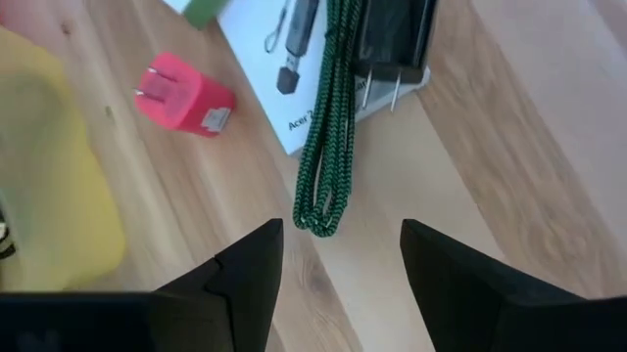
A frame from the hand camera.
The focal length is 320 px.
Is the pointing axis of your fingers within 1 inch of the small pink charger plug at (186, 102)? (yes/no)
no
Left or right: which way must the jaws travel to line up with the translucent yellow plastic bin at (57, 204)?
left
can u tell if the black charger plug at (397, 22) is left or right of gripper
right
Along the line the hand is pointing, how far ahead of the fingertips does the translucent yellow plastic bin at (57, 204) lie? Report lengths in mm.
64 millimeters
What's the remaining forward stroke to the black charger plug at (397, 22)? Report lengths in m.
0.043 meters
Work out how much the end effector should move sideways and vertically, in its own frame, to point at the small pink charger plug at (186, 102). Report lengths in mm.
left by 76 millimeters, up by 37 millimeters
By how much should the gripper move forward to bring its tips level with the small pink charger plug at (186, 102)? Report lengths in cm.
6.7 centimeters
